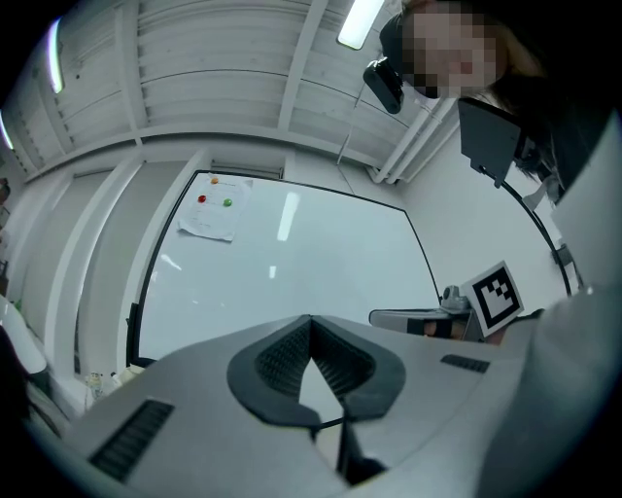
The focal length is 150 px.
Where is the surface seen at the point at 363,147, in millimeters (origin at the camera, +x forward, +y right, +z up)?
(1569, 680, 1249)

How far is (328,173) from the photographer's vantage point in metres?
1.422

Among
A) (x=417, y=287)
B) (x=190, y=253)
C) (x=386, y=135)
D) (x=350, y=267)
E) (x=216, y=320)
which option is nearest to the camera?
(x=216, y=320)

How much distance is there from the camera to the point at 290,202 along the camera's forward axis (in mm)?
584

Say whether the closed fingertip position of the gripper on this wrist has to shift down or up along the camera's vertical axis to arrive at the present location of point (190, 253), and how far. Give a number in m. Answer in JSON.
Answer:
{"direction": "up", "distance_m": 0.034}

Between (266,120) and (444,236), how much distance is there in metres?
2.222

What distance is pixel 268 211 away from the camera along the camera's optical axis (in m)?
0.532

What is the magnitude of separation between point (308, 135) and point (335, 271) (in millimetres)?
1465

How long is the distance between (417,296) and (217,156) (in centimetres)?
196.6

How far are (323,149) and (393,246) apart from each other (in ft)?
4.345

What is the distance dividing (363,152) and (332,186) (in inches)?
33.33

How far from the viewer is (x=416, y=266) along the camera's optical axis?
64.5 centimetres

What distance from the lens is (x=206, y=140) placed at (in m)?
1.139

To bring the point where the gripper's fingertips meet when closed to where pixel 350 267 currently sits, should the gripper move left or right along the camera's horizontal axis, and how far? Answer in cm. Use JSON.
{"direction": "right", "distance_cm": 14.0}

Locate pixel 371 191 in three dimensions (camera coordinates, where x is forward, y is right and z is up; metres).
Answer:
(1.531, 0.703, 0.635)

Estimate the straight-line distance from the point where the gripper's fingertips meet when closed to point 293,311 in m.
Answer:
0.311

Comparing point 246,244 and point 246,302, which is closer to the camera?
point 246,302

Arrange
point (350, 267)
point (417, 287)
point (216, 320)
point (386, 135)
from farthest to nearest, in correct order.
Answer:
point (386, 135) → point (417, 287) → point (350, 267) → point (216, 320)

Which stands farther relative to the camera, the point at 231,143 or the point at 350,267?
the point at 231,143

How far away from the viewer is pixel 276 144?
1394mm

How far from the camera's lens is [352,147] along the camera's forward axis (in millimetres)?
1562

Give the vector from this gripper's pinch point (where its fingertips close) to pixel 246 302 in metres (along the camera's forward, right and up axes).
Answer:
(0.255, -0.179, -0.098)

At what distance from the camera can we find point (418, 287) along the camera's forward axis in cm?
58.2

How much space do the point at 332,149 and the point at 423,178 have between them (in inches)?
46.20

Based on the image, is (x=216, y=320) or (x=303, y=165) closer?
(x=216, y=320)

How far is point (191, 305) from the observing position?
0.314m

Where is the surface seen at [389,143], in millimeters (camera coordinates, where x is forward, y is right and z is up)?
(1513, 1018, 1327)
